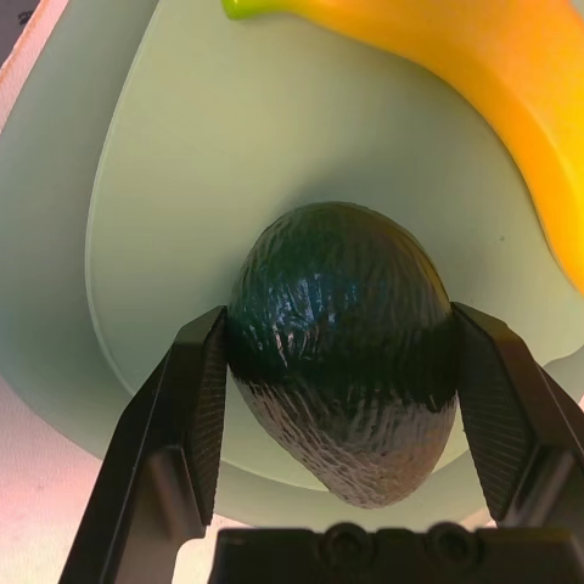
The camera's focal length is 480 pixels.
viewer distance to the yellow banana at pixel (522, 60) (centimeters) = 14.2
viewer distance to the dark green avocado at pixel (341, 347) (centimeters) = 10.7
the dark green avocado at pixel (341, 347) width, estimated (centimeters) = 6.8
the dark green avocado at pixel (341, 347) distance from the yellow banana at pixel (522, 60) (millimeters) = 106
